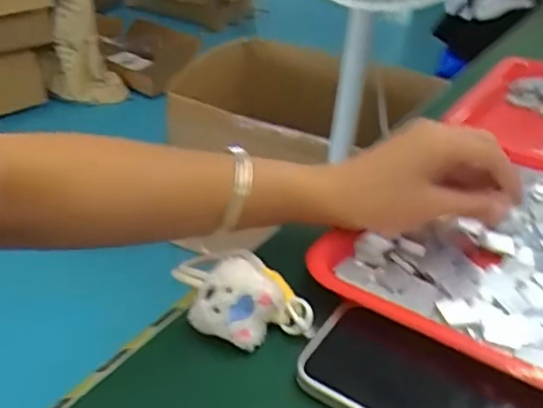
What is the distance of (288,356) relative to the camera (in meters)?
0.344

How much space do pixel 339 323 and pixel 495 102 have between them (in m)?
0.354

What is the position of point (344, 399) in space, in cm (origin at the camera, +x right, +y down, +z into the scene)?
(3.9, 10.5, 31.1)

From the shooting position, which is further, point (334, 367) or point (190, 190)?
point (190, 190)

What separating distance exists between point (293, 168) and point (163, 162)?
8.5 cm

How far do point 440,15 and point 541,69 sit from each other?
2.872 ft

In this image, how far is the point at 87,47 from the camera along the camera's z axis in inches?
62.81

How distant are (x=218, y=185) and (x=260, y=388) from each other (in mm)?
128

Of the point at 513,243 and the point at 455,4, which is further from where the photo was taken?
the point at 455,4

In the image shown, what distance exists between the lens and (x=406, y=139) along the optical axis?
37.4 centimetres

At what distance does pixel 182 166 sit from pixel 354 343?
5.98 inches

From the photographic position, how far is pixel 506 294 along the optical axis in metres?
0.384

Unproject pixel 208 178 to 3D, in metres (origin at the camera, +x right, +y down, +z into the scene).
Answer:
(-0.040, -0.016, 0.369)

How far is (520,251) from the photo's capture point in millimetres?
416

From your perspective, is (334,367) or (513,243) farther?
(513,243)

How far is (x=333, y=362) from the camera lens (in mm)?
339

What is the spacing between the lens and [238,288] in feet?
1.122

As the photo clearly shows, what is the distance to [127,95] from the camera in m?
1.727

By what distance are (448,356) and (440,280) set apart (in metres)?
0.068

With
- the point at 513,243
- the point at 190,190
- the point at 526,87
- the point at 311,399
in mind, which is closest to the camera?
the point at 311,399

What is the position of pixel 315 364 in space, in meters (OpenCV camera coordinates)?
(0.025, 0.092, 0.332)

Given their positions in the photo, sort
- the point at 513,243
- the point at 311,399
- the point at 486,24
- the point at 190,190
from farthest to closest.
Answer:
the point at 486,24, the point at 513,243, the point at 190,190, the point at 311,399

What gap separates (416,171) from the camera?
37.7cm
